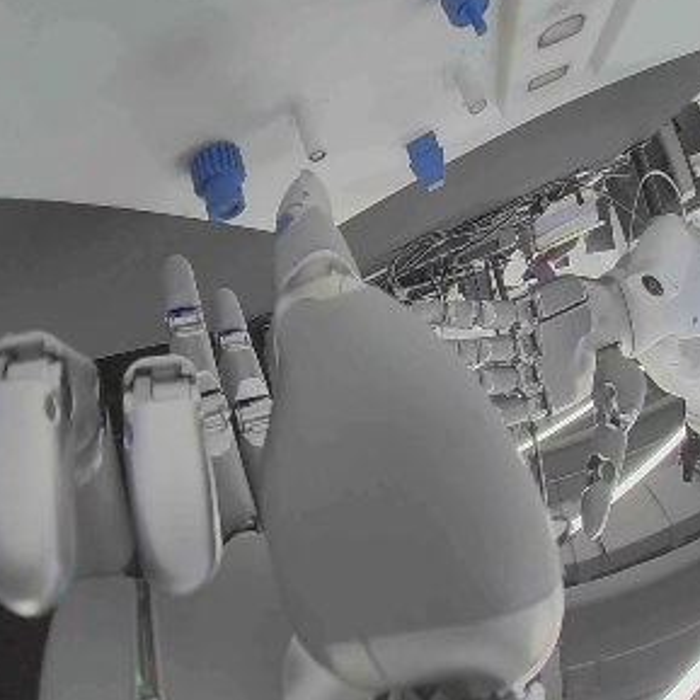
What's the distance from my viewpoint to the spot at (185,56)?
67 mm

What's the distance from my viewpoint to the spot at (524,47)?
102 mm

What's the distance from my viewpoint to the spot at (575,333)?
232 mm

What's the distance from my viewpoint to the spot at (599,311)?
225 mm

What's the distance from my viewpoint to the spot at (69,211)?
95 mm

